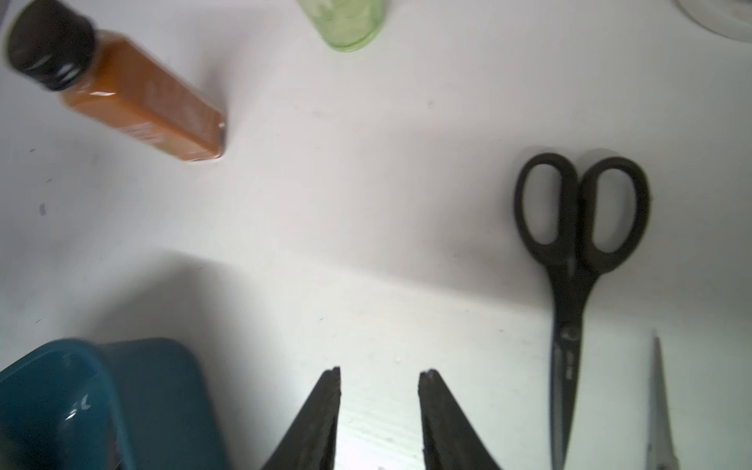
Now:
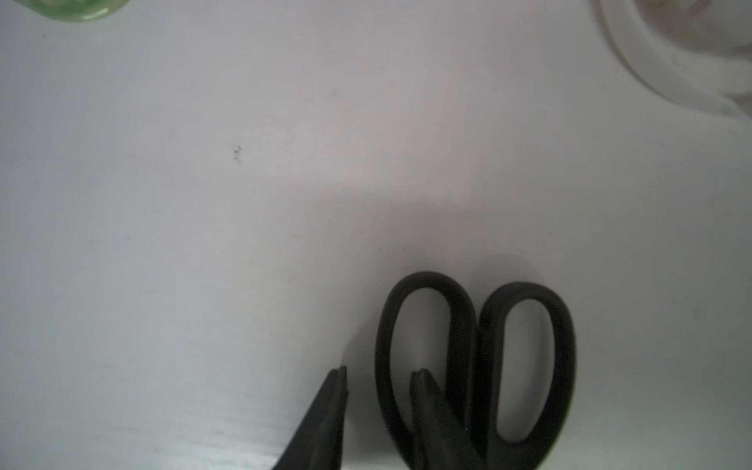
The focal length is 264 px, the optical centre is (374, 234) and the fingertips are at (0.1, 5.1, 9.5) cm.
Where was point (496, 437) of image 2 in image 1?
[593, 247]
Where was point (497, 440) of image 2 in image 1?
[594, 249]
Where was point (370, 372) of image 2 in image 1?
[509, 214]
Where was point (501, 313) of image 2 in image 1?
[594, 174]
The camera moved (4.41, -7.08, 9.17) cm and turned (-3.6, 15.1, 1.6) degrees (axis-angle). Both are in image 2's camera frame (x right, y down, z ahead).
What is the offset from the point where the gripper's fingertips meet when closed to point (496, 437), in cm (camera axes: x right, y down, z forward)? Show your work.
Same point in image 1: (593, 247)
Lens distortion: small
With the camera's turn undone = (593, 247) rotated by (3.6, -15.1, -1.6) degrees = (495, 225)
Parallax in y = 225 - 437 = -212 px
Pixels from centre = 225 - 234 = -9 px
Depth = (focal length · move down - pixels from centre · move ahead) / parallax = (264 · (-7.08) - (-9) · 9.17) / (-212) = (-1869.12 - (-82.53)) / (-212) = -1786.59 / (-212) = 8.4 cm
Right of the camera ≈ 3.9 cm
Down from the camera ≈ 6.1 cm
Offset = (right, down, depth) - fingertips = (3.9, 6.1, 8.4) - (0.1, 5.1, 9.5) = (3.8, 1.0, -1.1) cm
Between the fingers? maybe
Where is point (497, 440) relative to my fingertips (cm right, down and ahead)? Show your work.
Same point in image 1: (594, 249)
Lens distortion: small
With the camera's turn undone = (594, 249) rotated by (3.6, -15.1, -1.6) degrees = (495, 227)
Parallax in y = 227 - 440 = -213 px
Pixels from centre = 227 - 234 = -7 px
Depth = (focal length · move down - pixels from centre · move ahead) / parallax = (264 · (-7.08) - (-7) · 9.17) / (-213) = (-1869.12 - (-64.19)) / (-213) = -1804.93 / (-213) = 8.5 cm
Right of the camera ≈ 4.0 cm
Down from the camera ≈ 6.2 cm
Offset = (right, down, depth) - fingertips = (4.0, 6.2, 8.5) - (0.1, 5.1, 9.5) = (3.9, 1.1, -1.0) cm
Between the fingers? maybe
